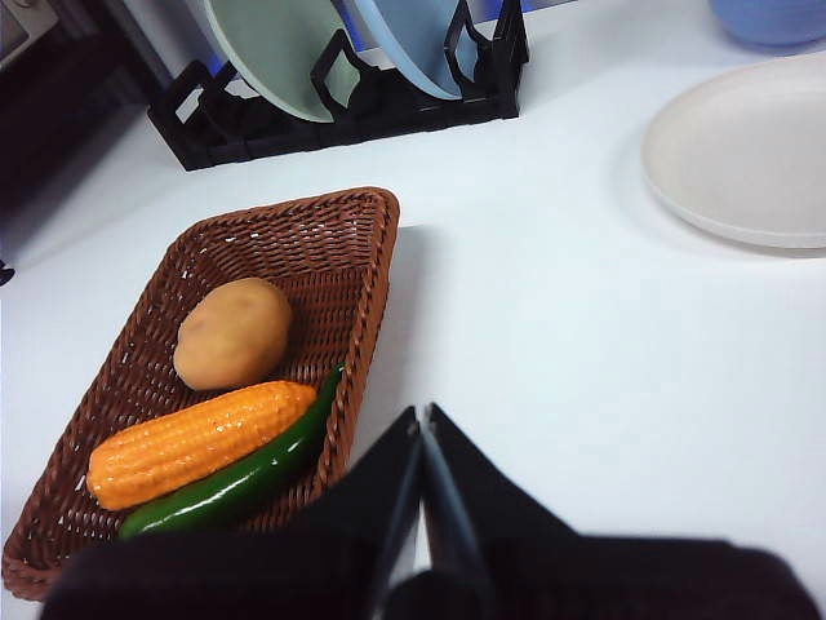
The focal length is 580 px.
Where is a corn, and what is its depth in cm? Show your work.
Position in the image: (176, 448)
Endpoints: (189, 407), (213, 471)
Span in the image = √((213 − 189)² + (471 − 407)²) = 68 px
Real span ≈ 4.1 cm
Depth = focal length × real span / span in the image = 580 × 4.1 / 68 = 35.0 cm
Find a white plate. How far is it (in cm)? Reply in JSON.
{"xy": [736, 149], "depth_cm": 43.1}
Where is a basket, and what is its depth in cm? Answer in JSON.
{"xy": [323, 246], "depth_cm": 46.1}
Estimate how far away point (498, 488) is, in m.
0.09
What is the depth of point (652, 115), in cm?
49.9
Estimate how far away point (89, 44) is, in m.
0.80
